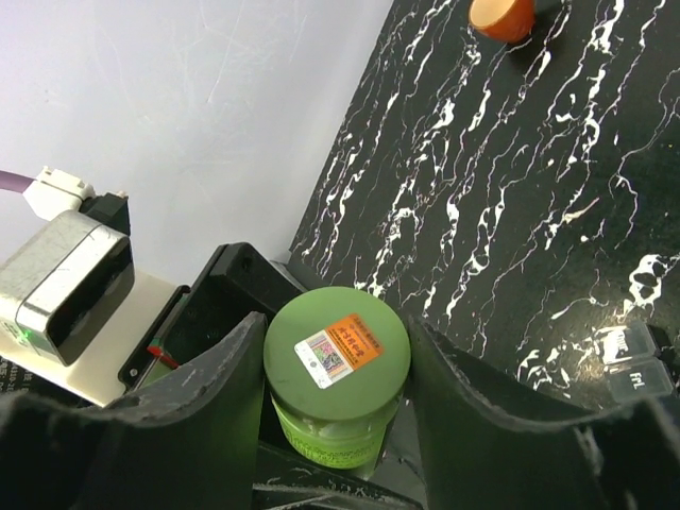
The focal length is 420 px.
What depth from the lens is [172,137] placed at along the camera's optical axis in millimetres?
642

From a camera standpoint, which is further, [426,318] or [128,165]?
[128,165]

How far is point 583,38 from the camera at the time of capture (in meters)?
0.421

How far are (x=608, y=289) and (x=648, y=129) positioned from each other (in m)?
0.144

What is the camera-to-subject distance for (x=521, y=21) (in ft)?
1.492

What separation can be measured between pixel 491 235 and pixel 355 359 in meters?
0.362

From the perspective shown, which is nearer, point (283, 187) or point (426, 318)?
point (426, 318)

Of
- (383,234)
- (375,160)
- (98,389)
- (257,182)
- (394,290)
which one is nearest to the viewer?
(98,389)

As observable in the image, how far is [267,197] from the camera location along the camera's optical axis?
756 mm

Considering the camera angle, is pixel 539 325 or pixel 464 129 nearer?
pixel 539 325

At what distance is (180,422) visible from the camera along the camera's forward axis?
7.1 centimetres

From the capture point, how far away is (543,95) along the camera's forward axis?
44.3 cm

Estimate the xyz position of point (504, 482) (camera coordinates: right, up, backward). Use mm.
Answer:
(27, -37, -69)

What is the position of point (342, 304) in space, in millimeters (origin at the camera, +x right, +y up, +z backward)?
(-1, -16, -144)

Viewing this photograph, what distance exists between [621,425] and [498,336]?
40.1 cm

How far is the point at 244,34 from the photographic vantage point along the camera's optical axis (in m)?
0.639

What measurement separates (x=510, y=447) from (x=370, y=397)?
64 millimetres

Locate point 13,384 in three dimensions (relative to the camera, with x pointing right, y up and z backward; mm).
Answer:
(-142, -54, -177)

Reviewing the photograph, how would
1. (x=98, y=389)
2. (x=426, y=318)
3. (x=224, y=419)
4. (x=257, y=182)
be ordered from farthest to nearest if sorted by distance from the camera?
(x=257, y=182)
(x=426, y=318)
(x=98, y=389)
(x=224, y=419)

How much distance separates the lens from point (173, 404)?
3.13 inches

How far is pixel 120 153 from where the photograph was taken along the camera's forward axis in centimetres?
61.4

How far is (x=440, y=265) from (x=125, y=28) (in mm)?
528

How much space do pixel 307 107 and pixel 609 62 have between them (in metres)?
0.469
